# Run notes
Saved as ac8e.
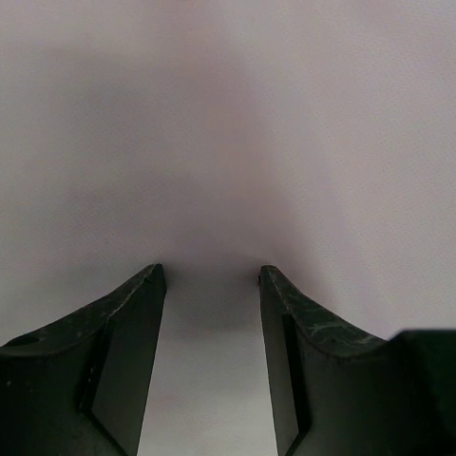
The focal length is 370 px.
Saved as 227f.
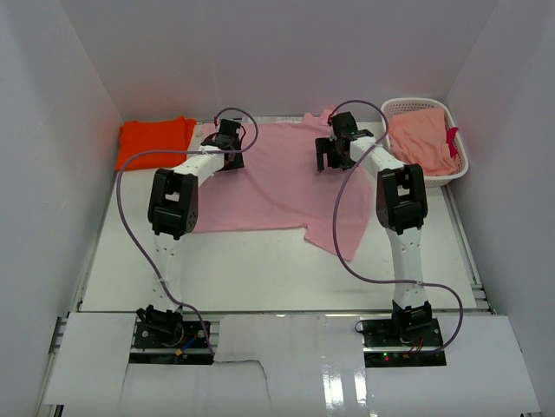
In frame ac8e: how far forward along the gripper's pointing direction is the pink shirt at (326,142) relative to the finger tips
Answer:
approximately 3.4 cm
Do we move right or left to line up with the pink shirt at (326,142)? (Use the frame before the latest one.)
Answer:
right
